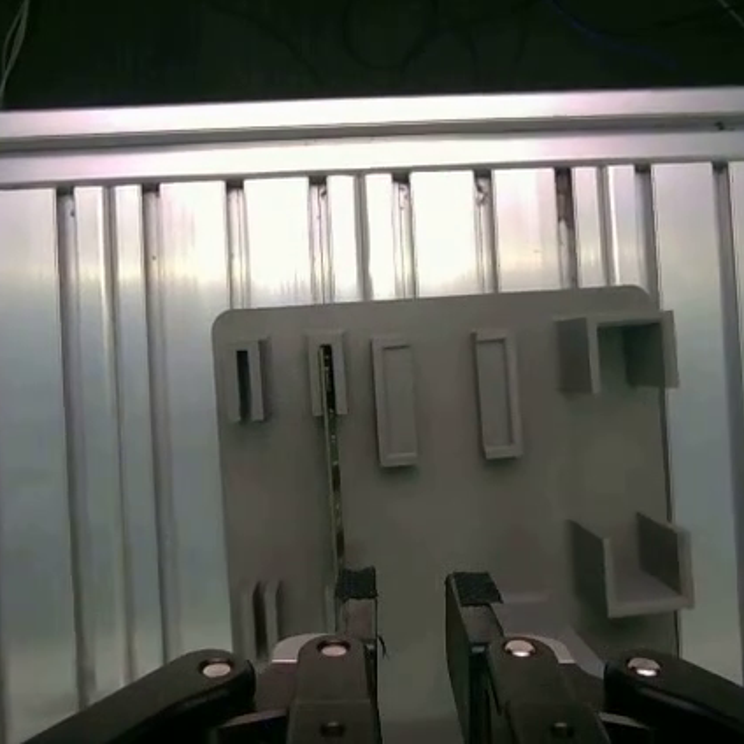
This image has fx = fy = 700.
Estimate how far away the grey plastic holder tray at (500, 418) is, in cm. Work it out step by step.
Real span ≈ 20.6 cm
Opposite edges: (227, 527), (666, 497)
Span in pixels = sqrt((666 - 227)^2 + (527 - 497)^2) = 440 px
Distance from the camera = focal length * real span / span in pixels = 700 * 20.6 / 440 = 32.8 cm
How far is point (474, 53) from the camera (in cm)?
116.3
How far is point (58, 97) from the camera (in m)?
1.13
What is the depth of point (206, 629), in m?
0.32
